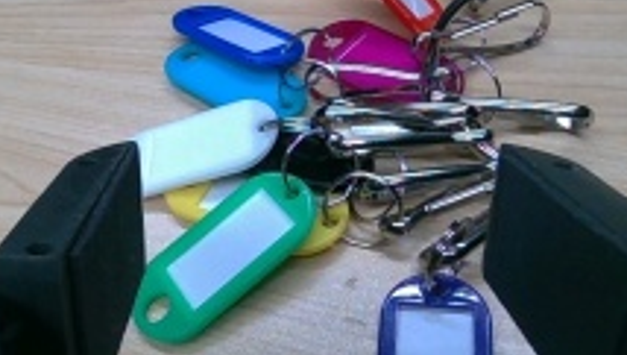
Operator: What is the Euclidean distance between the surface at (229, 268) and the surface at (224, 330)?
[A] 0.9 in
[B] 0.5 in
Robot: B
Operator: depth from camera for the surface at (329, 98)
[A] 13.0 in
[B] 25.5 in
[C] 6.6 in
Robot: C
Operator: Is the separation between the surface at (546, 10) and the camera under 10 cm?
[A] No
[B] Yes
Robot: A
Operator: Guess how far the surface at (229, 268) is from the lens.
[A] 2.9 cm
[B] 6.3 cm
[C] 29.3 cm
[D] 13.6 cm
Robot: D
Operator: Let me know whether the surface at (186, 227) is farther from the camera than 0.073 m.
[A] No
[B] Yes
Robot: B
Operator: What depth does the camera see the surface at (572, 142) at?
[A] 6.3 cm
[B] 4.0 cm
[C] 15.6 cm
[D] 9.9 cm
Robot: C
